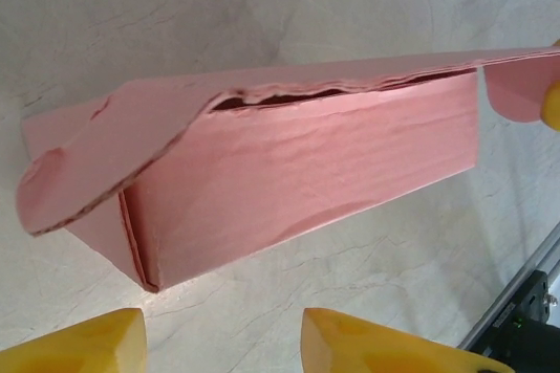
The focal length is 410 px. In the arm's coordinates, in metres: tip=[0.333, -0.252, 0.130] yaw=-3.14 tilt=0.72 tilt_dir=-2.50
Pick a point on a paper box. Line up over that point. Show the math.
Paper box: pixel (181, 174)
Spot straight below the gripper: (80, 245)
Offset right in the image ≈ -0.008 m (as if seen from straight overhead; perspective puts the point's pixel right of the landing spot)
Offset up in the image ≈ 0.035 m
Image right, in the arm's axes = (cos(yaw), sin(yaw)) = (cos(-3.14), sin(-3.14)) = (-1.000, -0.002)
Image up, in the arm's axes = (-sin(yaw), cos(yaw)) = (0.002, -1.000)
Move = offset right × image right + offset up × image up = -0.008 × (-1.000, -0.002) + 0.035 × (0.002, -1.000) = (0.008, -0.035) m
New position = tip + move = (0.333, -0.252) + (0.008, -0.035) = (0.341, -0.287) m
Distance to move = √(0.008² + (-0.035)²) = 0.036 m
Lined up to begin with (within 0.02 m)? 0.036 ≥ 0.02, so no
